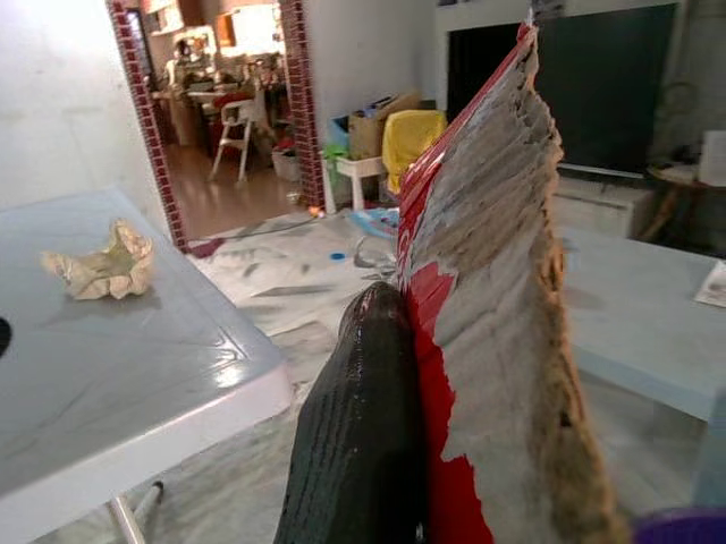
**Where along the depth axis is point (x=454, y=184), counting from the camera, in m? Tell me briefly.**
From the viewpoint of this photo, point (x=454, y=184) is 0.087 m away.

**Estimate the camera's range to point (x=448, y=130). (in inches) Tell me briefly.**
The distance from the camera to point (x=448, y=130) is 4.3 in.

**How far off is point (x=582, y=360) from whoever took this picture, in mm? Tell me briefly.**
Point (x=582, y=360) lies at roughly 786 mm from the camera.

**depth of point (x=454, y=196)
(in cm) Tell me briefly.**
Measured from the camera, point (x=454, y=196) is 8.4 cm away.

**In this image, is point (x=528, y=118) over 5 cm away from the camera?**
Yes

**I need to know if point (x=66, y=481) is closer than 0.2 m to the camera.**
No

